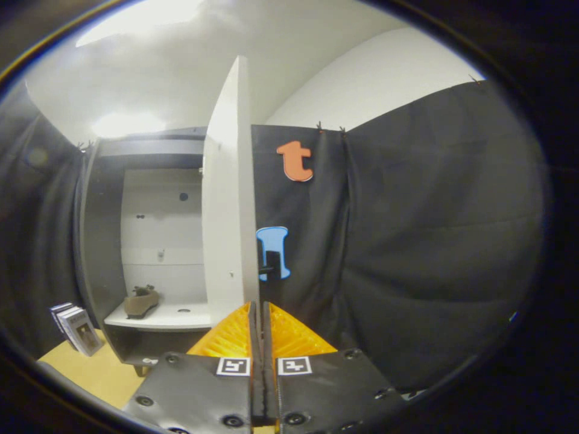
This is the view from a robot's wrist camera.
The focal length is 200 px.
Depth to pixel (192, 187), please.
Estimated at 728 millimetres.

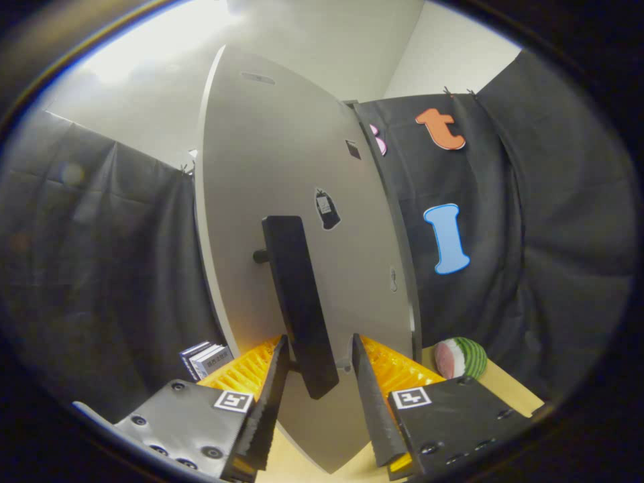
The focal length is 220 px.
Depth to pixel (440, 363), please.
Estimated at 500 millimetres.

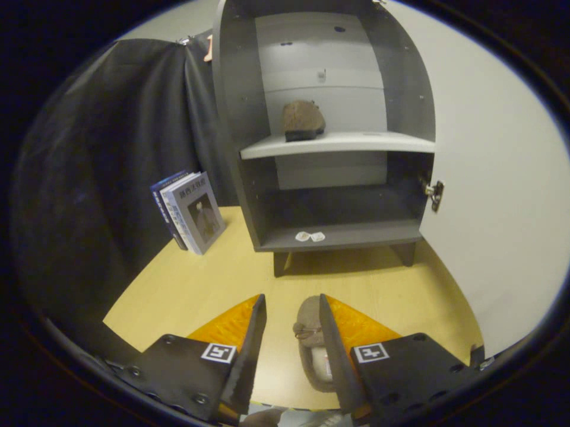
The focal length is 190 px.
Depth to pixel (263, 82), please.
Estimated at 424 millimetres.

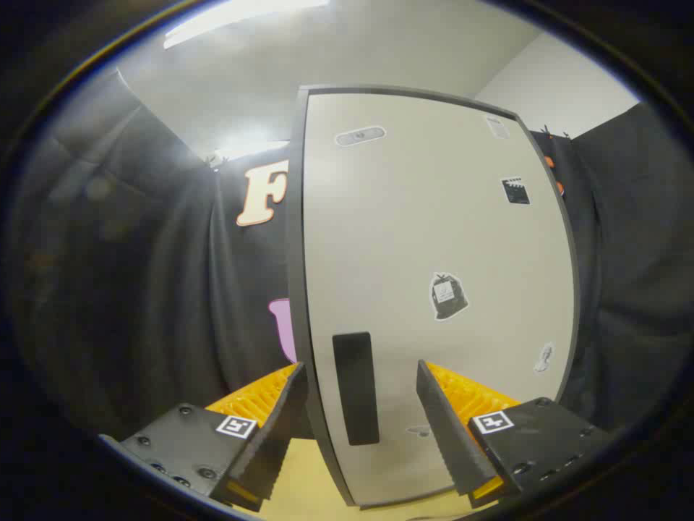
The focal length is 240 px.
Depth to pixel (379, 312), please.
Estimated at 189 millimetres.

